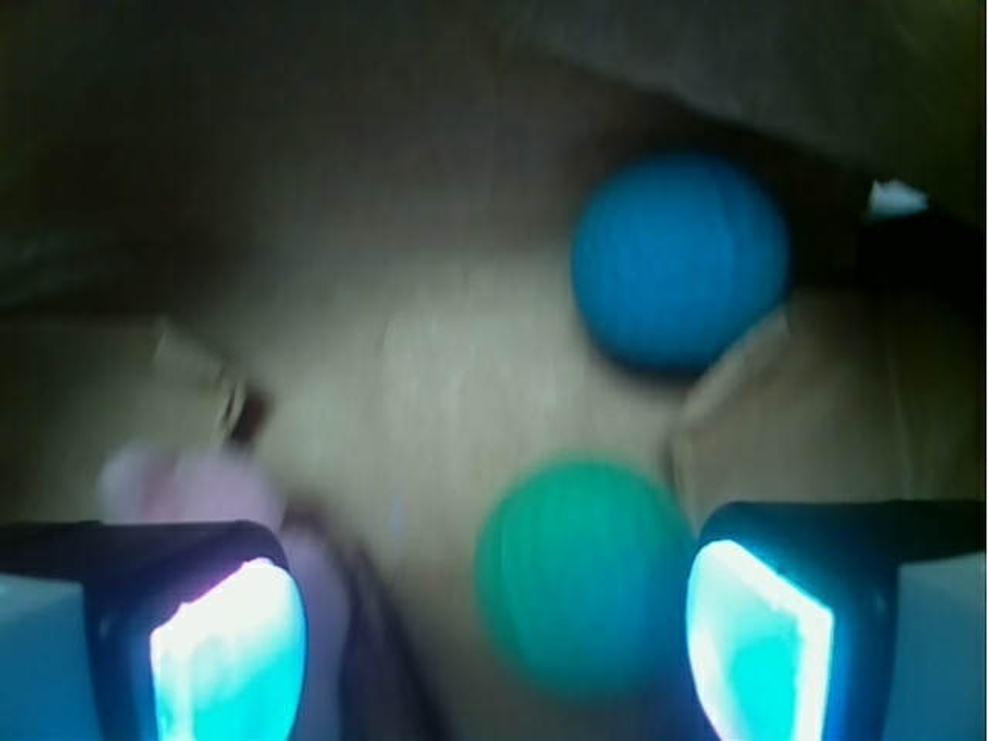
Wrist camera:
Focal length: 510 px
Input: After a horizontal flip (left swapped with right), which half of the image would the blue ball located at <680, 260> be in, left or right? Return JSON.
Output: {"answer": "left"}
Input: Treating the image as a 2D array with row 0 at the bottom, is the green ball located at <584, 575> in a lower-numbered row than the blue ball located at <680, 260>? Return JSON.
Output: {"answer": "yes"}
